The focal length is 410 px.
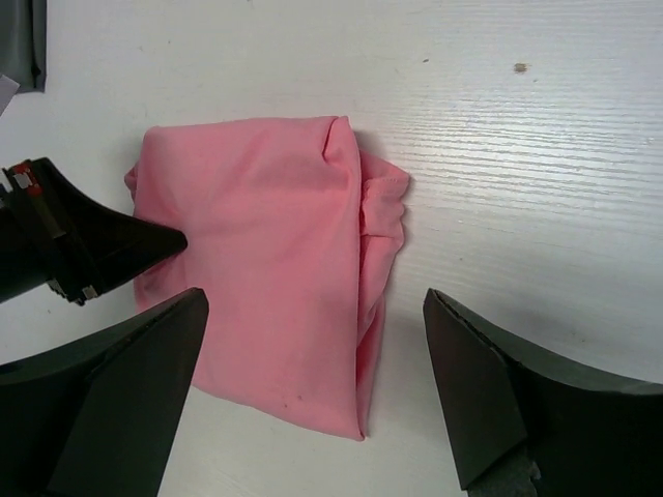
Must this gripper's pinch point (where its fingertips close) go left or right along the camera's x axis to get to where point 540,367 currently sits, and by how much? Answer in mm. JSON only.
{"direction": "right", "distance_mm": 48}

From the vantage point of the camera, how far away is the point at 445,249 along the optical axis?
25.3 cm

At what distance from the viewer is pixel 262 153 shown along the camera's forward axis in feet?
0.92

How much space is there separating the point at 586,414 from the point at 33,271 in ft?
1.01

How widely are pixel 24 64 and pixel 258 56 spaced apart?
30.5 cm

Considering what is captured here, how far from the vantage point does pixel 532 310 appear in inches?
9.18

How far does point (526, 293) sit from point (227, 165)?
0.22m

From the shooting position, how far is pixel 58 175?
267 mm

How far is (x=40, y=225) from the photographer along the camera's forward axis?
253mm

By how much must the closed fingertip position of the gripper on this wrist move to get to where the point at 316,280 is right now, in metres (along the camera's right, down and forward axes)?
(-0.004, 0.000, 0.125)

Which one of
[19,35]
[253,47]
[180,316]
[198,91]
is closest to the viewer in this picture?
[180,316]

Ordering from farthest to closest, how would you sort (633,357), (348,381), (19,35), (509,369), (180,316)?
(19,35) > (348,381) > (633,357) > (180,316) > (509,369)

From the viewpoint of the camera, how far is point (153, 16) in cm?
35.4

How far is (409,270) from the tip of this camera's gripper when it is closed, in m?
0.13

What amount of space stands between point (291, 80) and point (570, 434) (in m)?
0.29

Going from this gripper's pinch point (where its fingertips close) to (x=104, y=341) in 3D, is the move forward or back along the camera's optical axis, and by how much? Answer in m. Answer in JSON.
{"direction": "back", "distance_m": 0.056}

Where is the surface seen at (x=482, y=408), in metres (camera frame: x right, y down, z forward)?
(0.036, 0.036, 0.096)

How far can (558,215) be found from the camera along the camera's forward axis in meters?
0.22

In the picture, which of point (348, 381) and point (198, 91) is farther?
point (198, 91)

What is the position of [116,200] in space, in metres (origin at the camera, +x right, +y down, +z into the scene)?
(-0.212, -0.054, 0.397)

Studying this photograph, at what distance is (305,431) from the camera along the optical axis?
314mm

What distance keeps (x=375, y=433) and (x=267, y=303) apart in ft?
0.39

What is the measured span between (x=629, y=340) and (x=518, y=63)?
16.2 cm

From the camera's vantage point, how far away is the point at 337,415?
0.28 meters

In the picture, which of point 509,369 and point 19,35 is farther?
point 19,35

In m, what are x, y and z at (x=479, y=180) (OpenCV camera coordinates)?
(0.088, -0.044, 0.241)

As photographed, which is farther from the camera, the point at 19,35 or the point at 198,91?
the point at 19,35
